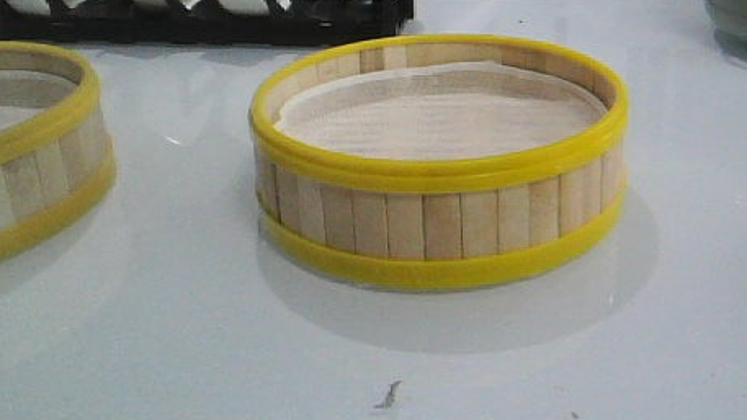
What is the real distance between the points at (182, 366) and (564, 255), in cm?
19.1
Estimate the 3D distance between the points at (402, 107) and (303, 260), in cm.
16.3
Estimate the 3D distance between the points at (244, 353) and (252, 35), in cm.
46.3
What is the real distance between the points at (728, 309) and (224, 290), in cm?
25.2
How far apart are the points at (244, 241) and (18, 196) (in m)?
0.117
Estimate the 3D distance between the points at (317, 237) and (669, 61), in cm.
42.9
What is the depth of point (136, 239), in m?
0.456
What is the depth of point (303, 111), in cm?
51.6
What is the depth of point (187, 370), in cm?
35.4
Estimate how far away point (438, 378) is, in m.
0.350
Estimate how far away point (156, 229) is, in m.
0.467
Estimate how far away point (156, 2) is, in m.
0.775
